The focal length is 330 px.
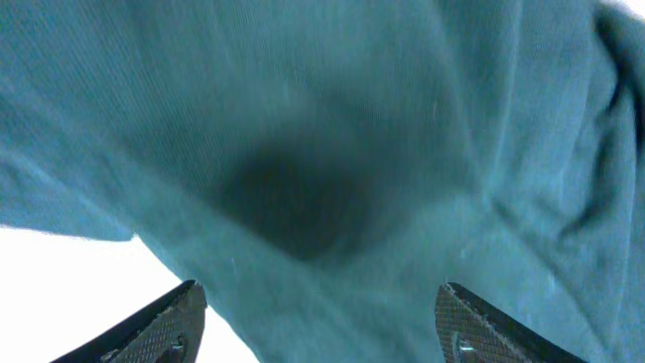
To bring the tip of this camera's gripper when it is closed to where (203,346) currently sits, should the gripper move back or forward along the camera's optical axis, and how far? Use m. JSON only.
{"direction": "forward", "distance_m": 0.107}

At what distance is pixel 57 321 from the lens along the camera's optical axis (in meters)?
0.20

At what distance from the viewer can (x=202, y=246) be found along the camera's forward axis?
0.17m

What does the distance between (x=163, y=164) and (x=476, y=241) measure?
6.92 inches

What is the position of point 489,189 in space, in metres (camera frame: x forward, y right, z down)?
(0.186, 0.097, 0.005)

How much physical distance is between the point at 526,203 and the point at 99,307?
10.40 inches

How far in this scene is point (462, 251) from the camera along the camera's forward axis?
0.19 m

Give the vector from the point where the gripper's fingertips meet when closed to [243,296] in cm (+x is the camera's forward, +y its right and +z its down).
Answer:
(9.4, -4.4, 3.3)

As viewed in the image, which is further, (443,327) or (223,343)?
(223,343)

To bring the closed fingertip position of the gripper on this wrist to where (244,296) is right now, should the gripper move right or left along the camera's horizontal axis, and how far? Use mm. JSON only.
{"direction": "left", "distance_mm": 43}

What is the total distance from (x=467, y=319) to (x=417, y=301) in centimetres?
12.6

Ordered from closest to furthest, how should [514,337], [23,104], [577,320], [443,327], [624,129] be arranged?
1. [514,337]
2. [443,327]
3. [23,104]
4. [624,129]
5. [577,320]

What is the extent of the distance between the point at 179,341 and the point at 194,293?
0.01m

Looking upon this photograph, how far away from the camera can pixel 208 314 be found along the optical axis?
0.20 meters

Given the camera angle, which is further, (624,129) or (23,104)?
(624,129)

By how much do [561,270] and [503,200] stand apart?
64mm

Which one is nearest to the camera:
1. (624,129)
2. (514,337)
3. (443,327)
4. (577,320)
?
(514,337)

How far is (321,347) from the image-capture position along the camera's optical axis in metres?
0.20

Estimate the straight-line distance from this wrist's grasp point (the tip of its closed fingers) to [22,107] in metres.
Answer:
0.14

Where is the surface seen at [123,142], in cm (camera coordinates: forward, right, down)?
(14.7, -8.9, -1.7)

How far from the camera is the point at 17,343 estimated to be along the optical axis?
201 mm

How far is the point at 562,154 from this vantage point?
18.6 cm

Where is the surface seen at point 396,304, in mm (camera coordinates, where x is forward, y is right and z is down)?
(192, 45, 73)

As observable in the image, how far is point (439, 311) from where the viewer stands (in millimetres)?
94

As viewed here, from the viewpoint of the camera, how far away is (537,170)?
188 mm

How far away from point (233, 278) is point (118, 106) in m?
0.10

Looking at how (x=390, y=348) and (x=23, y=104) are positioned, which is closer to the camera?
(x=23, y=104)
